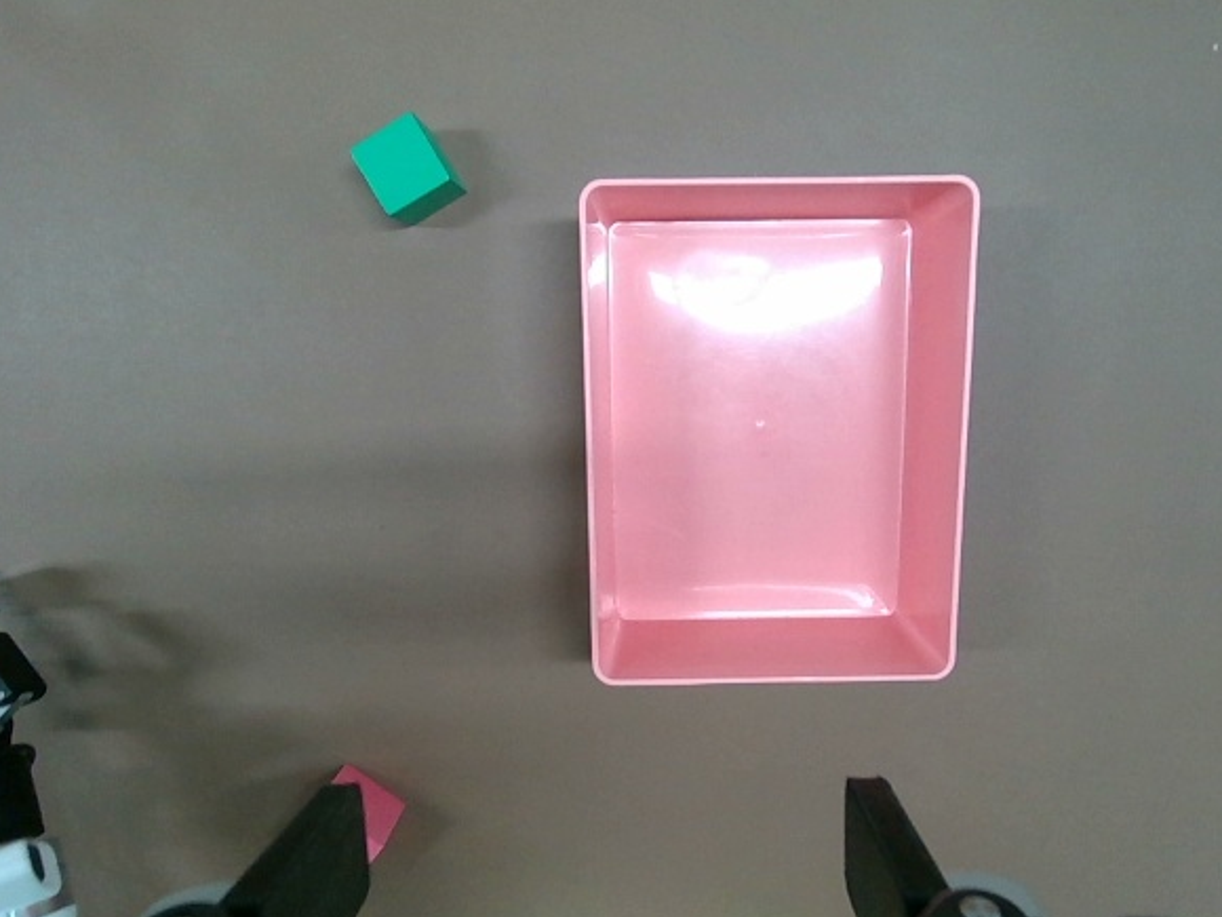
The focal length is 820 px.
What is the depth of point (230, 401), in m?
0.61
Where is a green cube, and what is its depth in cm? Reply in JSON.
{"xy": [399, 159], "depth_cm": 53.0}
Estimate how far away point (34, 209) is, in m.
0.58
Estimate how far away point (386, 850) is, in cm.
67.9
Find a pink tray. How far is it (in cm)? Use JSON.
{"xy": [778, 323], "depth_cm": 59.4}
